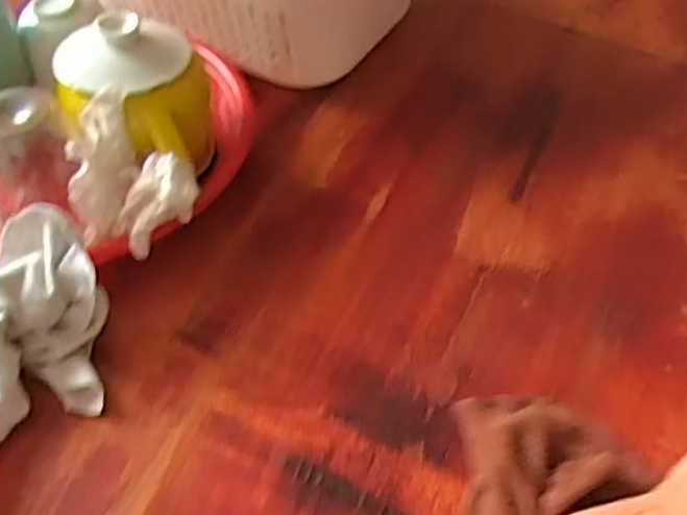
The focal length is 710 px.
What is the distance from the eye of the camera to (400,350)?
41.4cm

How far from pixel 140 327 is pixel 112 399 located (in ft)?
0.152

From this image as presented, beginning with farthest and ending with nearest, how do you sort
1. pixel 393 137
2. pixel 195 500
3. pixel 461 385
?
pixel 393 137
pixel 461 385
pixel 195 500

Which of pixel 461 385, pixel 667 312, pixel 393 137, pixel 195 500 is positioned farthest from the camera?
pixel 393 137

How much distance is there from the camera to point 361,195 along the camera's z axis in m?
0.495

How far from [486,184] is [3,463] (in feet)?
1.137

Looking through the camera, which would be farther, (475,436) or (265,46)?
(265,46)

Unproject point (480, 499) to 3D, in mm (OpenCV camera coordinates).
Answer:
(67, 119, 349)

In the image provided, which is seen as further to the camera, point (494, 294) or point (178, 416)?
point (494, 294)

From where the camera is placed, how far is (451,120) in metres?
0.547

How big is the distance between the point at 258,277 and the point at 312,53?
20.5 centimetres

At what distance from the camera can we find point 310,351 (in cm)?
41.4

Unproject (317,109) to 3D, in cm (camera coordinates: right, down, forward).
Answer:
(-2.0, -11.2, 54.3)

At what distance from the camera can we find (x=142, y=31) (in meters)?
0.447

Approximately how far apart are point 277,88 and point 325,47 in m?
0.049

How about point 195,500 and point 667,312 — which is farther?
point 667,312

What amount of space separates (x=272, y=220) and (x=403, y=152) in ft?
0.372

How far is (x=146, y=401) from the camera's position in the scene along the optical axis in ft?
1.291

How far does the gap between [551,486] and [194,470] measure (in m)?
0.180

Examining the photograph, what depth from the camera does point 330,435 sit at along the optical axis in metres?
0.380

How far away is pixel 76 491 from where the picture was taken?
357 mm

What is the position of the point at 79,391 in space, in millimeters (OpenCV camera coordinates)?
(-141, 71, 382)

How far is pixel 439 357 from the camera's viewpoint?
41.2 centimetres
